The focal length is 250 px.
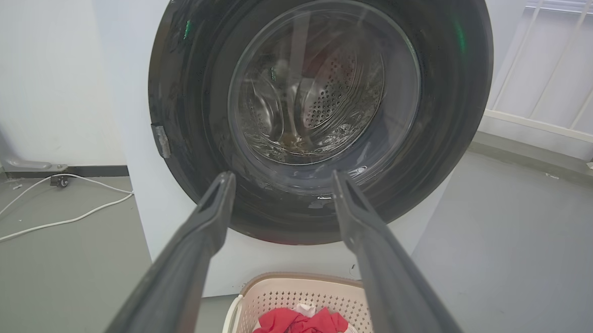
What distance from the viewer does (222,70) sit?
1.090 feet

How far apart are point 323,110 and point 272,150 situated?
12.1cm

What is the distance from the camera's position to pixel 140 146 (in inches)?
14.46

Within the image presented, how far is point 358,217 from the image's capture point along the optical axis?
0.077 m

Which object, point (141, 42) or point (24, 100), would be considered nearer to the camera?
point (141, 42)

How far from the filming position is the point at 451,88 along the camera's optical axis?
15.15 inches

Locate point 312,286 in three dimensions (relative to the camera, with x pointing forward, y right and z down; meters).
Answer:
(0.543, 0.036, 0.263)

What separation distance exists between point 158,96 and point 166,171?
0.433ft

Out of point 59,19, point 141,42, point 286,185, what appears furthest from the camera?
point 59,19

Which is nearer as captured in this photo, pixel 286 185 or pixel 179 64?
pixel 179 64

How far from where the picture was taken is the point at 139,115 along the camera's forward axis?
342mm

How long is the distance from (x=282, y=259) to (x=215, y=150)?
1.054ft

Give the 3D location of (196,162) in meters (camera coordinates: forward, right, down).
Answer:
(0.369, -0.150, -0.006)

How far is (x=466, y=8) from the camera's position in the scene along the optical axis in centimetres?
32.2

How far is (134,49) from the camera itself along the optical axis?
0.302 metres

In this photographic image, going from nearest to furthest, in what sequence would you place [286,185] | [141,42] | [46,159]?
[141,42] → [286,185] → [46,159]

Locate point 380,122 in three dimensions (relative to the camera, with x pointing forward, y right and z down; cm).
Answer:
(47.1, 16.0, -8.4)

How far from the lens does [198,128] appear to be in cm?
35.1

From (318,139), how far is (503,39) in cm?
35.9

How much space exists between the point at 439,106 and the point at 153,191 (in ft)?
1.633

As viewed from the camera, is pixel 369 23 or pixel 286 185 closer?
pixel 369 23

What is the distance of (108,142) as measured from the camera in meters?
0.978

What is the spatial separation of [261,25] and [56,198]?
3.605 ft
